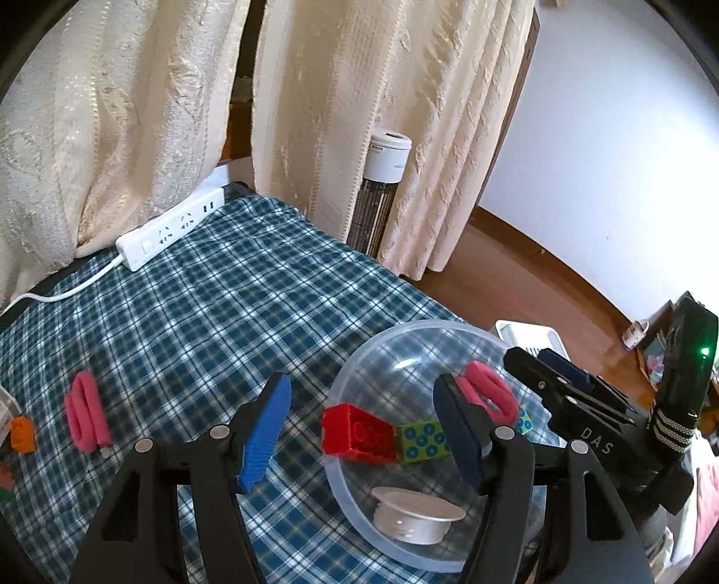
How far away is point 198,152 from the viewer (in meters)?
0.261

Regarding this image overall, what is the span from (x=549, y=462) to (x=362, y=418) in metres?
0.126

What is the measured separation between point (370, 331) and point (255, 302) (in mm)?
124

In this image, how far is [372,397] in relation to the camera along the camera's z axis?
231 mm

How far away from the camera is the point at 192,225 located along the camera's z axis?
1.115 feet

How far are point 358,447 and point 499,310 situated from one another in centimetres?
163.5

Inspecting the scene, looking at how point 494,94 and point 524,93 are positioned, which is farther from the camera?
point 524,93

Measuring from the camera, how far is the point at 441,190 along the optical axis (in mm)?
1064

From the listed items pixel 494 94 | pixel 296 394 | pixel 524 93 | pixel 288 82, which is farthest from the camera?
pixel 524 93

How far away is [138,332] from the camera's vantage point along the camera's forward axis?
219 mm

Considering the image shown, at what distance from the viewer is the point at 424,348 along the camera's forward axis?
27.8 cm

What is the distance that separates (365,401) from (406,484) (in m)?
0.079

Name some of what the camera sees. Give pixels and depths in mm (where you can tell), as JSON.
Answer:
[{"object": "clear plastic bowl", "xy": [355, 372]}, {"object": "white spool", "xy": [415, 514], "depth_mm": 120}, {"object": "tabletop", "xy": [215, 287], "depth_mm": 279}, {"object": "red brick", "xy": [357, 434], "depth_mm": 157}]

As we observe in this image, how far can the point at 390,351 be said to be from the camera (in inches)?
10.43

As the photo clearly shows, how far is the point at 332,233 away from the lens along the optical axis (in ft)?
1.840

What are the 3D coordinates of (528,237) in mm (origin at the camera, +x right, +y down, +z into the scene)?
(1516, -608, 2124)

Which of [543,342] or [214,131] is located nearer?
[214,131]

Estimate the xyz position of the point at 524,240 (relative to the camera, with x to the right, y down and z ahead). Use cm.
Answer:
(148.7, -58.7, 215.6)
